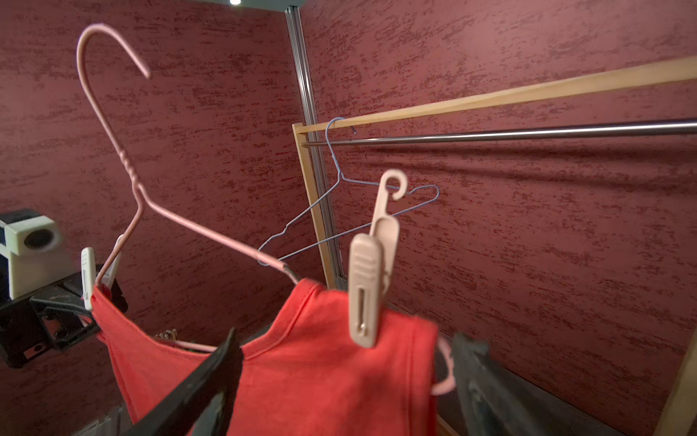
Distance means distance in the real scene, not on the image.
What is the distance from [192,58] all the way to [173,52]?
41 mm

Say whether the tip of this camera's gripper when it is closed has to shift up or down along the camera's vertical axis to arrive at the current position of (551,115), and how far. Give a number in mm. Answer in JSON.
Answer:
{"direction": "up", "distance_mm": 200}

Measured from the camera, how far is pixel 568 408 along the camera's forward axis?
0.511m

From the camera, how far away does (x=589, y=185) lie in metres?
0.392

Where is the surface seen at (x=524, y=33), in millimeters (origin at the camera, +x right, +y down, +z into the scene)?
(291, -270, 394)

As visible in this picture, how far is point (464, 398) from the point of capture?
87 mm

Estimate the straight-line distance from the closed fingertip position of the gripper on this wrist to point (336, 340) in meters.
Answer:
0.030

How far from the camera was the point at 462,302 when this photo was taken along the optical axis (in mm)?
652

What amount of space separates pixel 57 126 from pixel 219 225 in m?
0.392

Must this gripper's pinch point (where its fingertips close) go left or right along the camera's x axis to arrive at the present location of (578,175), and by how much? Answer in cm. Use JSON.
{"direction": "right", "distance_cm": 38.3}

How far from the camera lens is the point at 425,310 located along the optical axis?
771 millimetres

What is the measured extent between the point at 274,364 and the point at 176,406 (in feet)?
0.271

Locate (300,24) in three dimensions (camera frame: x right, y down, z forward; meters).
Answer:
(-0.140, -0.570, 0.792)

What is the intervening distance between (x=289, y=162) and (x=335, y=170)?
170mm

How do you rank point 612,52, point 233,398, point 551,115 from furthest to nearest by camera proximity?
point 551,115, point 612,52, point 233,398

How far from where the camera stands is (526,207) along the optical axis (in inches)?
18.45

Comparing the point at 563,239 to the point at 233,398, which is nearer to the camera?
the point at 233,398

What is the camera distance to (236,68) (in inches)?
28.57

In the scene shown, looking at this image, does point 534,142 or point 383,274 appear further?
point 534,142

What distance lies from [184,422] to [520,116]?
55.2 cm

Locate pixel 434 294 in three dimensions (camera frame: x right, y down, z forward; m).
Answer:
(0.267, 0.223, 0.719)

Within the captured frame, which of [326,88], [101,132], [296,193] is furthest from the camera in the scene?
[296,193]

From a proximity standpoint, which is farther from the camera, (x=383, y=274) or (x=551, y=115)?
(x=551, y=115)

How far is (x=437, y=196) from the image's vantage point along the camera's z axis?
23.91 inches

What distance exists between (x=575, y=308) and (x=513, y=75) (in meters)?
0.417

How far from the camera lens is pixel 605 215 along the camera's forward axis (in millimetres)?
389

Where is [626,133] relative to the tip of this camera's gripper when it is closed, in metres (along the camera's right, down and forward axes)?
(0.203, -0.104, 0.080)
